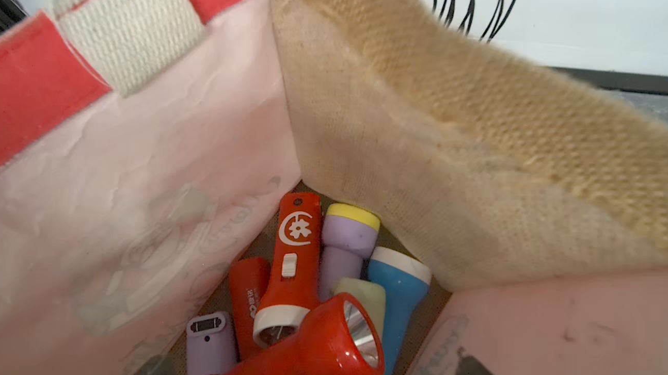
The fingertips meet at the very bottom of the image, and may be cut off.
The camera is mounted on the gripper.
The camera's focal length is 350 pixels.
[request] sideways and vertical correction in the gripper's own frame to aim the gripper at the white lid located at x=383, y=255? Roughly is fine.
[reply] 5 centimeters to the right, 8 centimeters down
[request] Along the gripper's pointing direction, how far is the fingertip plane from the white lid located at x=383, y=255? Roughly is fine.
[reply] 14 centimeters
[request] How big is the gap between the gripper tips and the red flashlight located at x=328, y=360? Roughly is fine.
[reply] 9 centimeters
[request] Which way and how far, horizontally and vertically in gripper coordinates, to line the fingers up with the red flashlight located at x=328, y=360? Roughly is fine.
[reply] 1 centimeter to the right, 7 centimeters down
